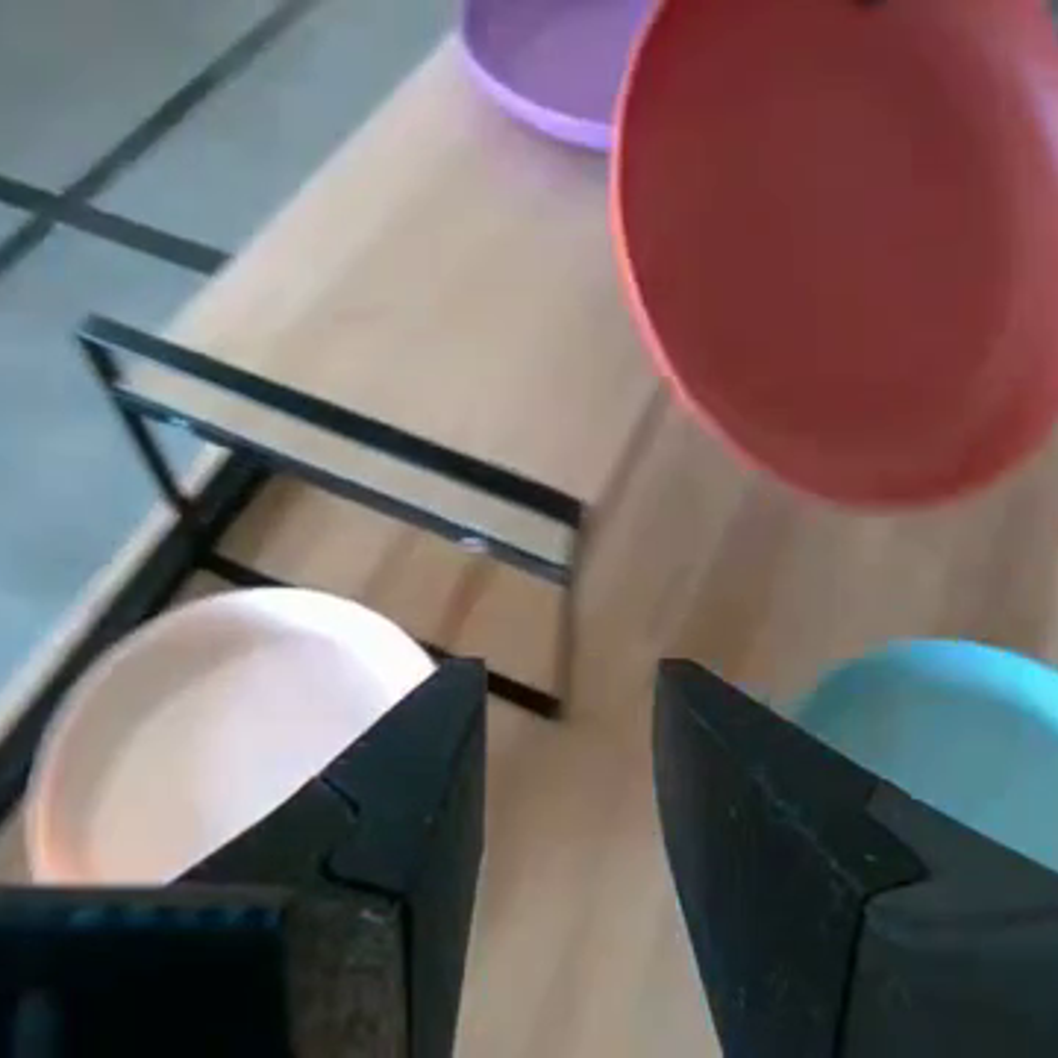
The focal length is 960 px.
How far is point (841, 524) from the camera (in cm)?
51.7
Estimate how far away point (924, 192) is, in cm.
33.8
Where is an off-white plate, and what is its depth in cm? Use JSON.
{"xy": [230, 700], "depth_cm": 45.9}
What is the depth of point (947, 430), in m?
0.325
